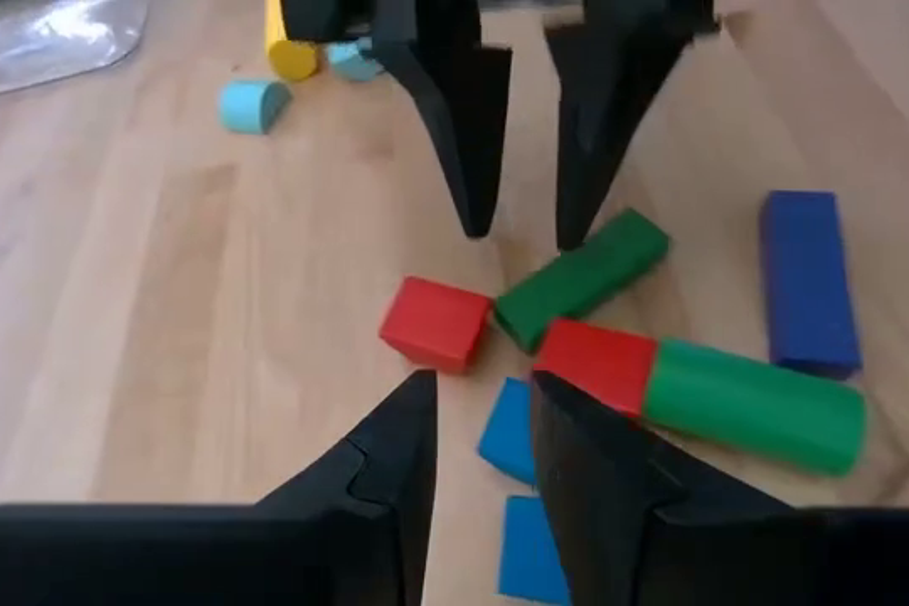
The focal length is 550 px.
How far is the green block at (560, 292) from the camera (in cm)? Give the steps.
True span: about 7.6 cm
Endpoints: (507, 330), (656, 225)
Span in pixels = sqrt((656 - 507)^2 + (330 - 225)^2) = 182 px
Depth = focal length * true span / span in pixels = 550 * 7.6 / 182 = 23.0 cm
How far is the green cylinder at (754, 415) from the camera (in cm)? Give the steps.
True span: about 2.8 cm
Endpoints: (746, 448), (769, 365)
Span in pixels = sqrt((769 - 746)^2 + (448 - 365)^2) = 86 px
Depth = focal length * true span / span in pixels = 550 * 2.8 / 86 = 17.9 cm
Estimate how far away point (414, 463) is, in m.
0.073
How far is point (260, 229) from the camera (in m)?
0.284
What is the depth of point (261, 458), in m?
0.220
